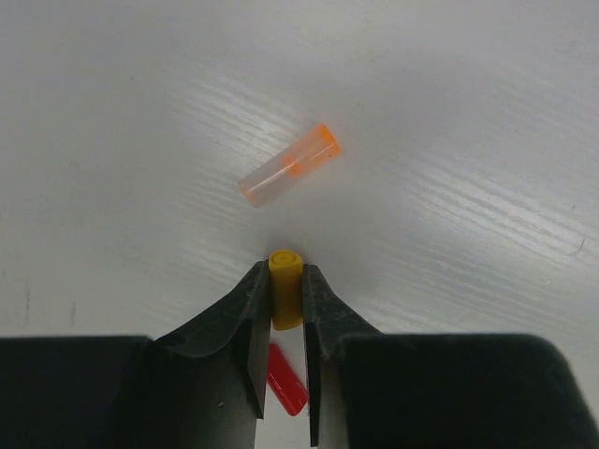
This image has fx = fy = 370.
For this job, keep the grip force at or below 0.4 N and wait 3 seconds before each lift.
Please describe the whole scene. A dark two-fingered gripper reaches in from the bottom of the view over a pale grey surface. A small yellow cylinder is between its fingertips, with a red piece nearby and a translucent orange and pinkish piece lying further away.
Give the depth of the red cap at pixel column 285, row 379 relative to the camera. 16.0 cm.
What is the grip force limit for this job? The grip force limit is 0.4 N.
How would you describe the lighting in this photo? Dim and soft
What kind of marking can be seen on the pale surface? The pale surface has faint streaks running across it.
